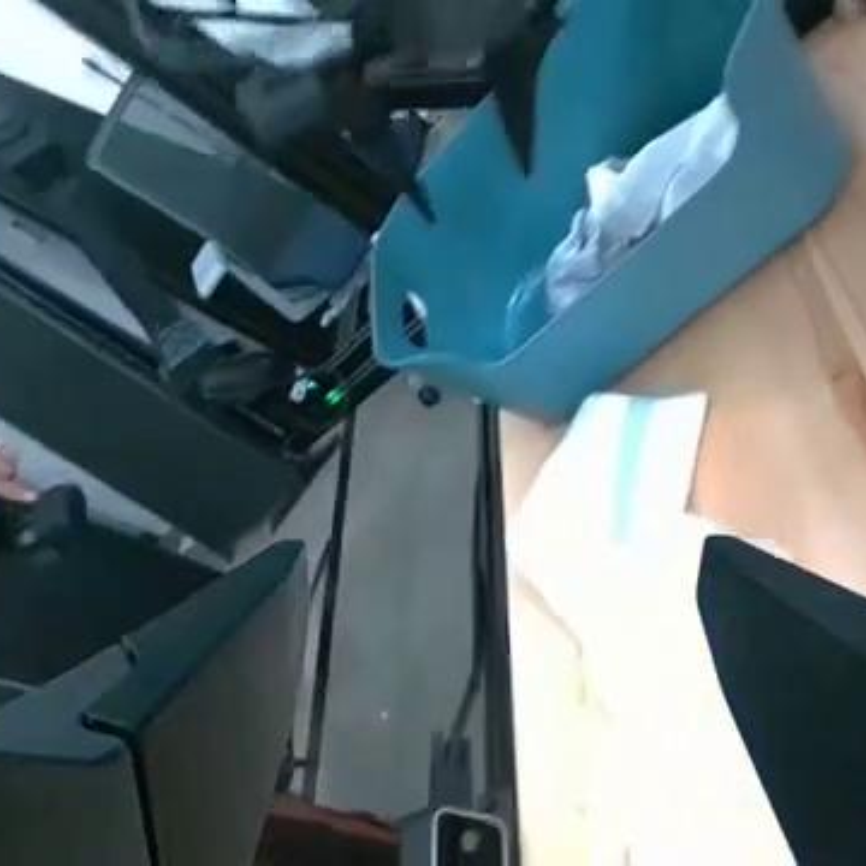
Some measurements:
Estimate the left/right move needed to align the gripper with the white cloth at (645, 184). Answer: Right 11.1 cm.
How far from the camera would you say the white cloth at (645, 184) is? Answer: 46.3 cm.
